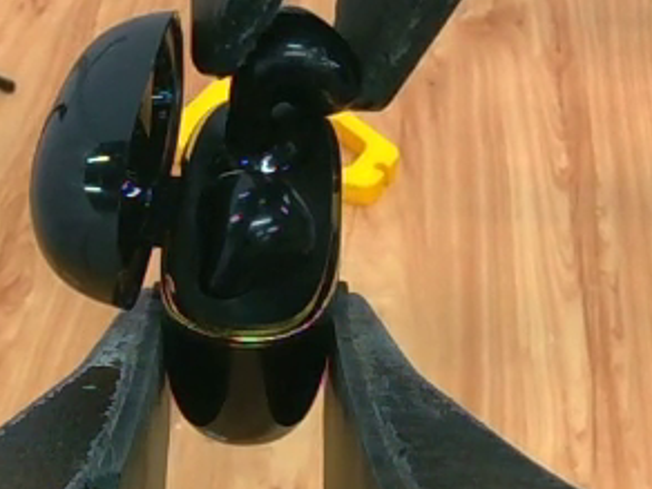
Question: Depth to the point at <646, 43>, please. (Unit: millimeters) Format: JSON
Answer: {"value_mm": 624}

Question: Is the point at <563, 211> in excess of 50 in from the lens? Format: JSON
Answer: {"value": false}

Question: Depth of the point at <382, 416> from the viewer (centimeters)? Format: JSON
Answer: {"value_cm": 9.7}

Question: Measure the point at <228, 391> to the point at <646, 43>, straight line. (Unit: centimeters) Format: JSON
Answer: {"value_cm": 56.7}

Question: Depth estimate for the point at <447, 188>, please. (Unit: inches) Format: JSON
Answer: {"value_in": 21.5}

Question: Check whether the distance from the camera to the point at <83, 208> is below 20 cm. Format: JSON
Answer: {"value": true}

